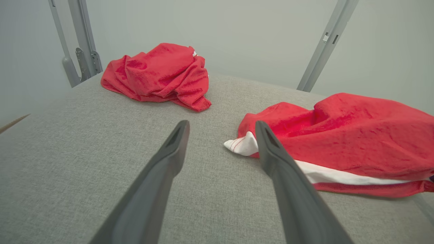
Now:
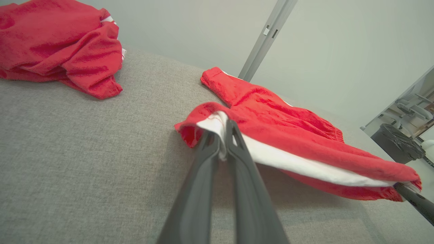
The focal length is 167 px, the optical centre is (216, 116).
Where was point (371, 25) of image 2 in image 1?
out of view
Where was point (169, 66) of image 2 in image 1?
[238, 83]
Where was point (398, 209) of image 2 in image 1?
out of view
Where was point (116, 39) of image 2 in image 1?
[204, 68]
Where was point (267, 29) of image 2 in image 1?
[326, 36]
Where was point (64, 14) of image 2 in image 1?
[172, 55]
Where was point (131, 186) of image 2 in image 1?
[229, 172]
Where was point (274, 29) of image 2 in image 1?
[334, 35]
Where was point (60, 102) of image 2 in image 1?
[174, 115]
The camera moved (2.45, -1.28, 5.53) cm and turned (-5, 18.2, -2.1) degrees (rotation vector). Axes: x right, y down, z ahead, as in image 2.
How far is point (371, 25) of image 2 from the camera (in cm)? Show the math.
Match in image 1: out of view, so can't triangulate
Depth by eye ≈ 69.4 cm
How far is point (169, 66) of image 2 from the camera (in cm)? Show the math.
Match in image 1: (238, 83)
Lens distortion: small
With the camera's turn undone = (238, 83) rotated by (5, -18.2, 2.1) degrees = (186, 67)
Disparity in x = 186 - 169 = 17 px
Pixels from centre = 186 - 216 = -30 px
Depth = (focal length * move right - pixels from centre * move ahead) / disparity = (167 * 2.45 - (-30) * 5.53) / 17 = (409.15 - (-165.9)) / 17 = 575.05 / 17 = 33.8 cm
